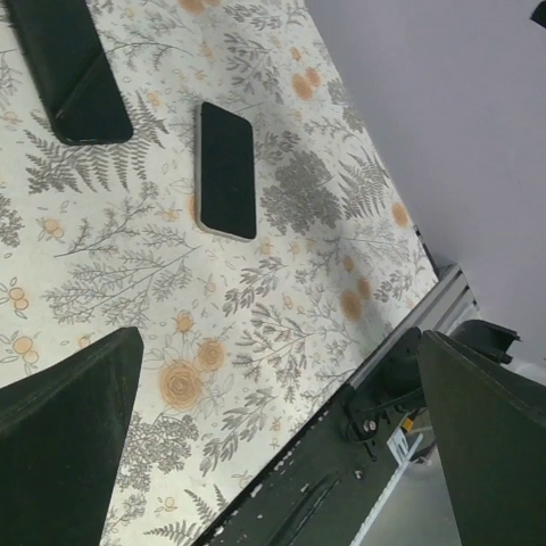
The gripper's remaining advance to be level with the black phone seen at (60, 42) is 34.2 centimetres.
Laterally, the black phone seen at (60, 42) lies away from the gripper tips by 19.5 centimetres to the left.
